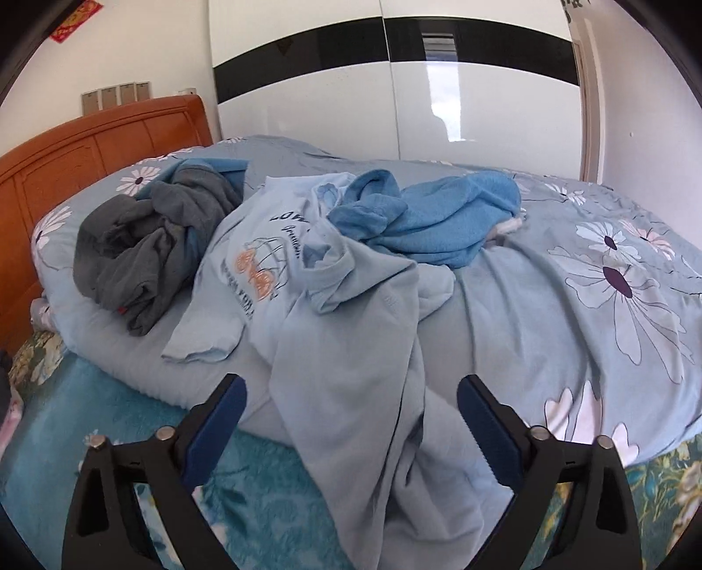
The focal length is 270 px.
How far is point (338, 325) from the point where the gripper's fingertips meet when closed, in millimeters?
56

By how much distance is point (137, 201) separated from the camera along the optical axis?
0.882ft

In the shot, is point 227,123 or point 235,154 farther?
point 227,123

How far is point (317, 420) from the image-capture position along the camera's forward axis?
162mm

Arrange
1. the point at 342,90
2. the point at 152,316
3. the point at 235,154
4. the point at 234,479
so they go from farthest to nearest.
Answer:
the point at 342,90 → the point at 235,154 → the point at 152,316 → the point at 234,479

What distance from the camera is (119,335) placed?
232 mm

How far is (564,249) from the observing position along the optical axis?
327mm

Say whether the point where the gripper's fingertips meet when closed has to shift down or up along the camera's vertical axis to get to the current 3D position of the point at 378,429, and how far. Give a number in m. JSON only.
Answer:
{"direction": "down", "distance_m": 0.040}

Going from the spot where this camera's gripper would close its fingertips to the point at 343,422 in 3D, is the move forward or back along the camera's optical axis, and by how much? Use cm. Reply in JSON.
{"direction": "forward", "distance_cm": 3.0}

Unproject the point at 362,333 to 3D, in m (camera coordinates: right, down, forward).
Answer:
(0.008, 0.021, 0.174)

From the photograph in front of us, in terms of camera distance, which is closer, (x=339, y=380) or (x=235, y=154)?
(x=339, y=380)

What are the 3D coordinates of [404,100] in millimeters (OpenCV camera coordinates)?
(268, -985, 1028)

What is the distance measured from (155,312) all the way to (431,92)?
1.397 m

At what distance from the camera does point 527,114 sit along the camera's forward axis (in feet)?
2.852

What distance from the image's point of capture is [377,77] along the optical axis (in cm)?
98.0

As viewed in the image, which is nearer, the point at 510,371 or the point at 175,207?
the point at 510,371

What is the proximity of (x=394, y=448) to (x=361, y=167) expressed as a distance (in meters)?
1.020

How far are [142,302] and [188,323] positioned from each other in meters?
0.074

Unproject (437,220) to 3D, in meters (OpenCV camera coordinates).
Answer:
(0.102, -0.095, 0.294)

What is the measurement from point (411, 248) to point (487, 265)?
0.300ft

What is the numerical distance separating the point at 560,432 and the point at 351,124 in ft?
4.761

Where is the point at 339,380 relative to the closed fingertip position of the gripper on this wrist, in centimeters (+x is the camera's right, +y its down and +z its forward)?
(-0.8, 1.7, 4.6)

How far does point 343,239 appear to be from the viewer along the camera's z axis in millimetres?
184

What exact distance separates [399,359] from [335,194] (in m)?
0.222

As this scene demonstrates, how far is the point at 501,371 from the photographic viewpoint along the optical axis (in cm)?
16.5

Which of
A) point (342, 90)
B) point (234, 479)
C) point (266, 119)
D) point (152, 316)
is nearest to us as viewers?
point (234, 479)

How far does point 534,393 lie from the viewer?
0.479 ft
